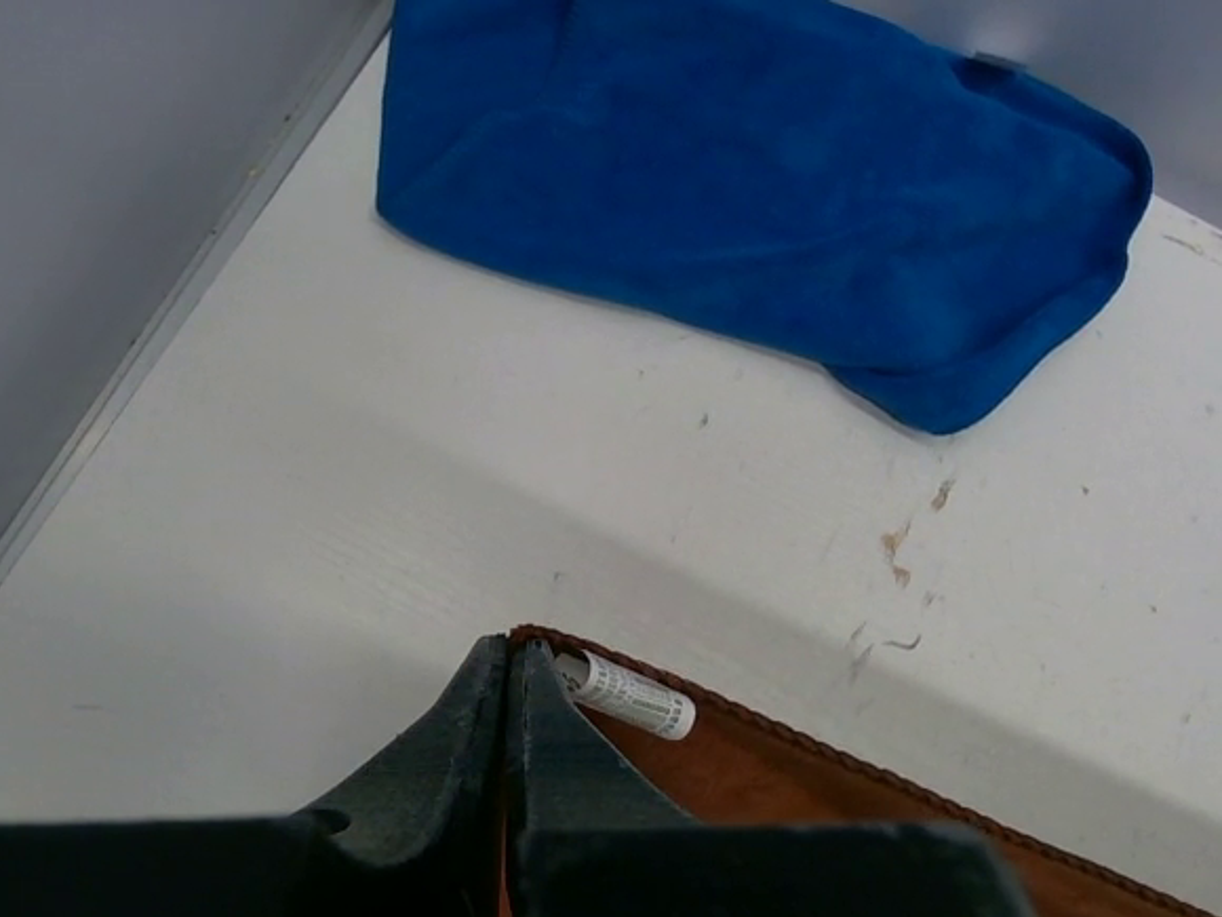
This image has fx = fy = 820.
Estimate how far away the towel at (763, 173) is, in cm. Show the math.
Physical span: about 33.0 cm
Edge pixels: (392, 35), (1105, 300)
Span in the image = sqrt((1105 - 392)^2 + (300 - 35)^2) = 761 px
Distance = focal length * physical span / span in the image = 820 * 33.0 / 761 = 35.6 cm
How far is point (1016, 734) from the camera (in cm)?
32.7
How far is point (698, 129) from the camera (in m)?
0.346
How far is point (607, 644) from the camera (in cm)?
31.5
